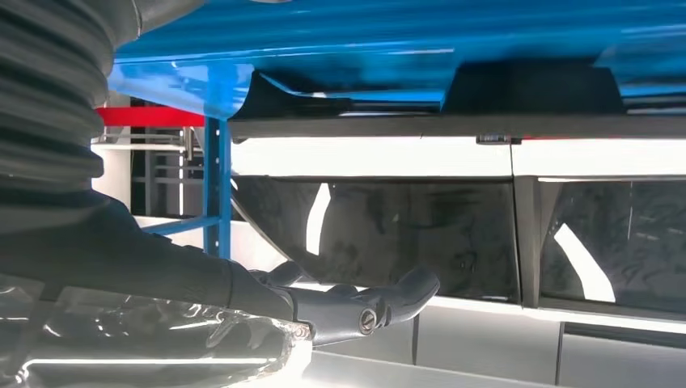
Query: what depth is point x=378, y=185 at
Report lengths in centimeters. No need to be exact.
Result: 59 cm
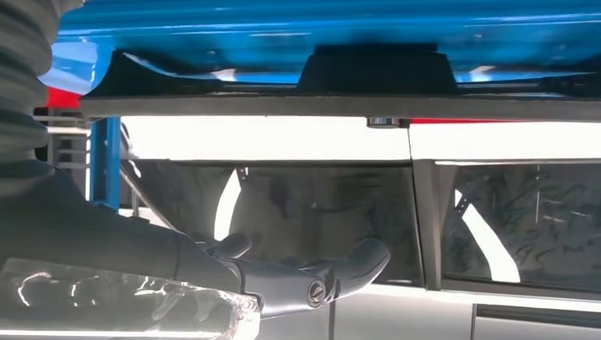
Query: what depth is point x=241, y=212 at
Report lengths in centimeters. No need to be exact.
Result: 62 cm
